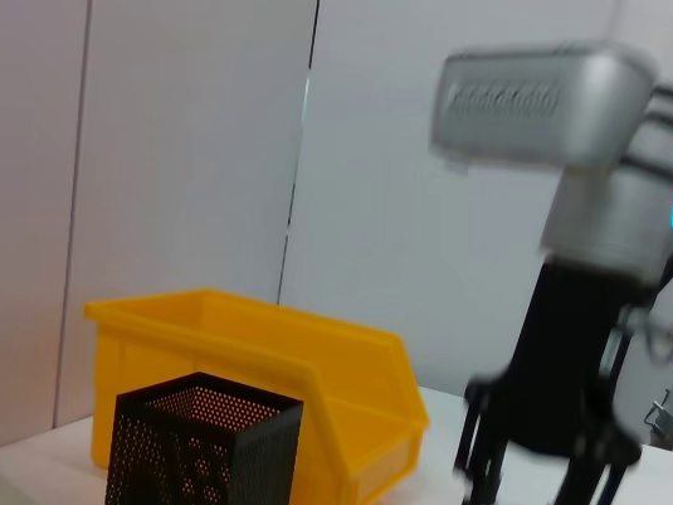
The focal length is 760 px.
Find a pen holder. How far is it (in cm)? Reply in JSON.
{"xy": [203, 443], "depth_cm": 36.5}
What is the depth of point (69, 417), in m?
0.636
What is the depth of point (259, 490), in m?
0.391
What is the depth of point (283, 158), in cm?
90.6
